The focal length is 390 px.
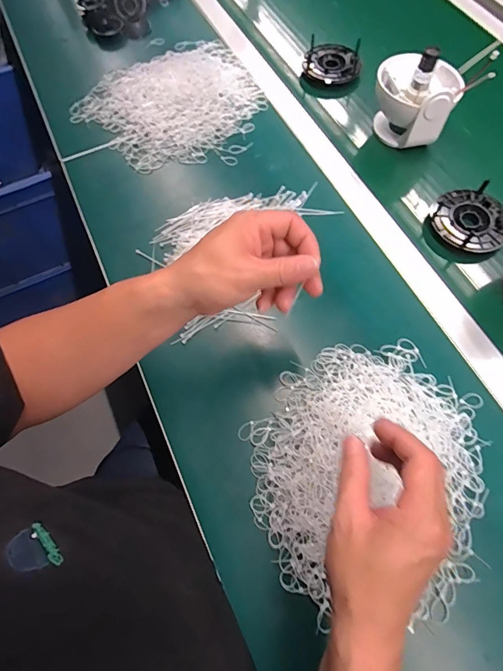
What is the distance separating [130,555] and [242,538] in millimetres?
134

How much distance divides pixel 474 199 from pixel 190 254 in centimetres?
42.5

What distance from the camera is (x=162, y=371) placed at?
1.500 ft

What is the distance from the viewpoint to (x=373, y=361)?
43.4cm

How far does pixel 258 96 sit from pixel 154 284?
48.3 cm

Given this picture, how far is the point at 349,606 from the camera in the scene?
0.24 meters

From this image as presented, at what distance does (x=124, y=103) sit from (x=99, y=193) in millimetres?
181

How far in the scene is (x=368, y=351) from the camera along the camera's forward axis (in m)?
0.45

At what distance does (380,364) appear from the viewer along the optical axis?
0.43 m

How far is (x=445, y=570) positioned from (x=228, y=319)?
13.26 inches

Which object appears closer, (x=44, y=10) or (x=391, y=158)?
(x=391, y=158)

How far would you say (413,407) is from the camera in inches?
15.92

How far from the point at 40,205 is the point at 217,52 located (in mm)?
494

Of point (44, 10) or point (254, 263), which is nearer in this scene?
point (254, 263)

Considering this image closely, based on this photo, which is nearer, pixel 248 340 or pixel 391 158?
pixel 248 340

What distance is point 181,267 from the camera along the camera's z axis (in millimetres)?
316

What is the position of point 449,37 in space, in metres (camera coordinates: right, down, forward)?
(0.533, -0.800, 1.041)

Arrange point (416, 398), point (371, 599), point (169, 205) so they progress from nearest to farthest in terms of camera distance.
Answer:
point (371, 599) → point (416, 398) → point (169, 205)

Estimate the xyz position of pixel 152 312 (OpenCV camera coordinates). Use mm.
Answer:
(-83, -20, 326)

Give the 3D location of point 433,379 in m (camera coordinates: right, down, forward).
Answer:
(0.200, 0.048, 0.427)

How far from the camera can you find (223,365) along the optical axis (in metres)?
0.46

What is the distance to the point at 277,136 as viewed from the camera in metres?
0.59

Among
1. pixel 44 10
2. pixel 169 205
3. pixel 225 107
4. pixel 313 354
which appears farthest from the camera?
pixel 44 10
